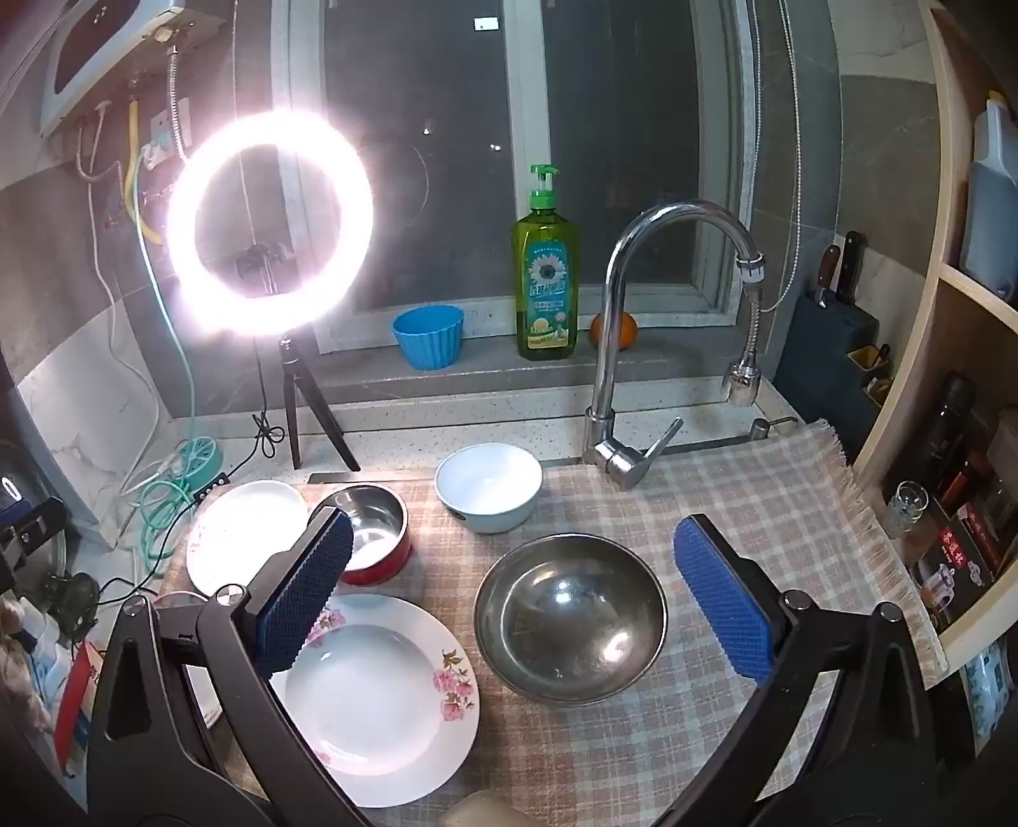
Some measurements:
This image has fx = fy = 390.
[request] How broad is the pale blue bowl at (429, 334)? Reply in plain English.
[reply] Around 9.7 cm, I'd say.
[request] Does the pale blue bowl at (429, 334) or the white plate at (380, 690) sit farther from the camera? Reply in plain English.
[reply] The pale blue bowl, it's more distant.
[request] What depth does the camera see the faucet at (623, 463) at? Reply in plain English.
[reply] It's 42.3 cm away.
